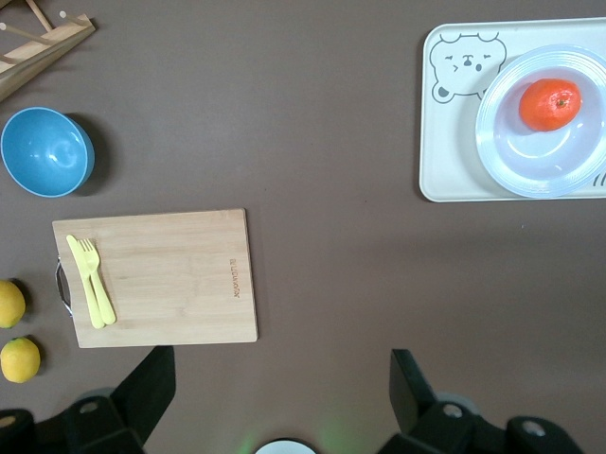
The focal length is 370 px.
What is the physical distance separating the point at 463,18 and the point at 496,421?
2.301ft

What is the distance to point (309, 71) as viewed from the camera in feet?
1.86

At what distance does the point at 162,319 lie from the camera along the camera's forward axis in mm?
648

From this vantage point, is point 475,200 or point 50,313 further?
point 50,313

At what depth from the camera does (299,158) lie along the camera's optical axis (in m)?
0.60

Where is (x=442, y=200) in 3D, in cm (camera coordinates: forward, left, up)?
(59.8, -22.3, 4.9)

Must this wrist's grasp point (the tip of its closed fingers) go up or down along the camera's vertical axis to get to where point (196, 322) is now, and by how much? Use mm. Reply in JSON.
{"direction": "down", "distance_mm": 99}

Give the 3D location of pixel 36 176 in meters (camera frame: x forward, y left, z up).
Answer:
(0.582, 0.431, 0.088)

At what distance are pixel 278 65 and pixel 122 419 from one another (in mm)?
556

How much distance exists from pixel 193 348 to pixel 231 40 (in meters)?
0.53

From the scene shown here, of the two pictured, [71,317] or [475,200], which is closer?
[475,200]

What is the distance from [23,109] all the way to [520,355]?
94.7cm

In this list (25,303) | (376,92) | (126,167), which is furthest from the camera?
(25,303)

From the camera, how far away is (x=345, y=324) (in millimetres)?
653

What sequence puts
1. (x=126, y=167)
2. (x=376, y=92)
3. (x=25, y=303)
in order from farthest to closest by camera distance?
(x=25, y=303)
(x=126, y=167)
(x=376, y=92)

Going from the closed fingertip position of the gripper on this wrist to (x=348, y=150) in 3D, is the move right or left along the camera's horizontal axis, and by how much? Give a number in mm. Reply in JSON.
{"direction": "right", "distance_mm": 80}

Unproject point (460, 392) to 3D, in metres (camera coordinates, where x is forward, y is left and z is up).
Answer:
(0.672, -0.286, -0.298)

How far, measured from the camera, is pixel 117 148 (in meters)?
0.60

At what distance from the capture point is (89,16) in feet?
1.84

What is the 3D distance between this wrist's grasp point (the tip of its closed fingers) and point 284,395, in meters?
0.58

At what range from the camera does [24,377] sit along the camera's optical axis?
2.139ft

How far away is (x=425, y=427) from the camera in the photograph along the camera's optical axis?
9.8 cm

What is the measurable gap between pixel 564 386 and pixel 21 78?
1.06 meters

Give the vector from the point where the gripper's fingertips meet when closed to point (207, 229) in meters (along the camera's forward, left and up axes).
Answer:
(0.446, 0.153, 0.065)

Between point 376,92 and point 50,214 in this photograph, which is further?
point 50,214

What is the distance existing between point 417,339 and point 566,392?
0.30m

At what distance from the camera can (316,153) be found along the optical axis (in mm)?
594
